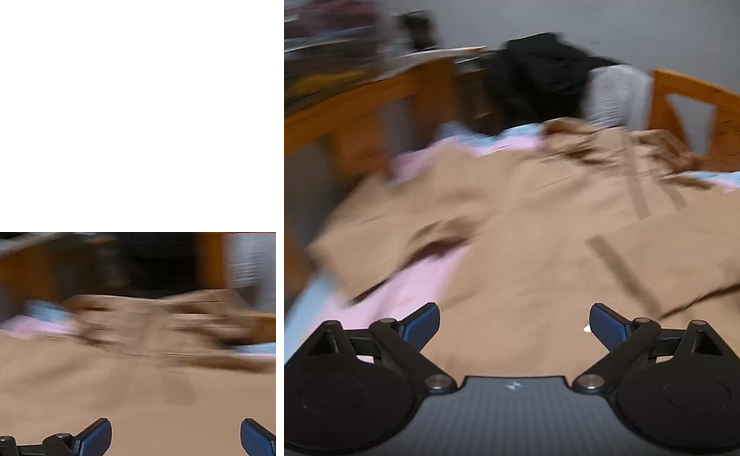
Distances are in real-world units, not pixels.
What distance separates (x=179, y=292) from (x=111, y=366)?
482 millimetres

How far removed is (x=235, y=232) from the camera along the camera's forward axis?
1.288ft

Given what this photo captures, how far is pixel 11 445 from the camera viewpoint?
0.082 metres

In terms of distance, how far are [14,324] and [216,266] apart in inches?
19.64

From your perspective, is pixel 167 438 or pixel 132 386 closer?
pixel 167 438

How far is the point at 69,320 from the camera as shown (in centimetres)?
53.6

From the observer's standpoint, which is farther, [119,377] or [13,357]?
[13,357]

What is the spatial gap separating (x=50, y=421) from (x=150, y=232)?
62.3 cm

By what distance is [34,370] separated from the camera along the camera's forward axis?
0.426m

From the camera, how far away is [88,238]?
93.1 cm

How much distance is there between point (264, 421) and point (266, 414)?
1.1 centimetres

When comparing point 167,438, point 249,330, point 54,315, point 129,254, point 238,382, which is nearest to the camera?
point 167,438

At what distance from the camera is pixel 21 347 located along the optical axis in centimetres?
48.9

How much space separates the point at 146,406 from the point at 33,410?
0.171 meters

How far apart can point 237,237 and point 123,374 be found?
30.1cm

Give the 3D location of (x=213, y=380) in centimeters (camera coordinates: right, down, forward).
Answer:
(9.8, 4.8, 33.2)

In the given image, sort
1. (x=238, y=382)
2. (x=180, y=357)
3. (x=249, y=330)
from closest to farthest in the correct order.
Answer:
(x=238, y=382) < (x=180, y=357) < (x=249, y=330)

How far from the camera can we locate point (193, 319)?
414 millimetres

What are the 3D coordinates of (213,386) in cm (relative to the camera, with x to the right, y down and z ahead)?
(9.5, 5.4, 32.4)

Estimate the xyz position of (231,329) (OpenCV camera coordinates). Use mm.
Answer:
(142, -22, 384)

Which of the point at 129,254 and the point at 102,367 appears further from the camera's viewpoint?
the point at 129,254

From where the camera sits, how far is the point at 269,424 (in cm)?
24.3

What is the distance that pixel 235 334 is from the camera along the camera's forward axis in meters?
0.385
